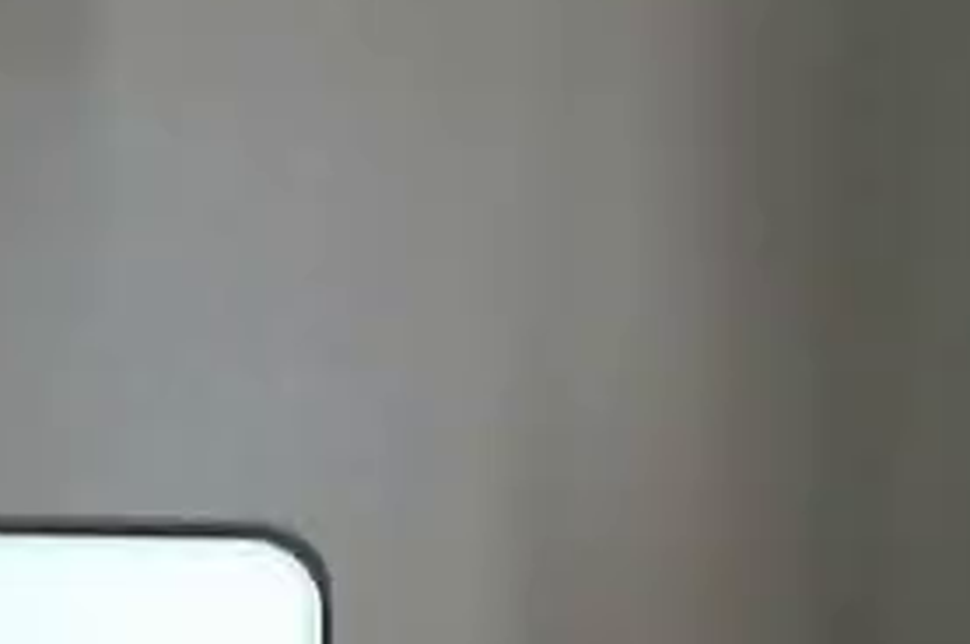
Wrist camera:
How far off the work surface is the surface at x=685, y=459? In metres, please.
0.000

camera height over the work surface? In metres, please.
0.603

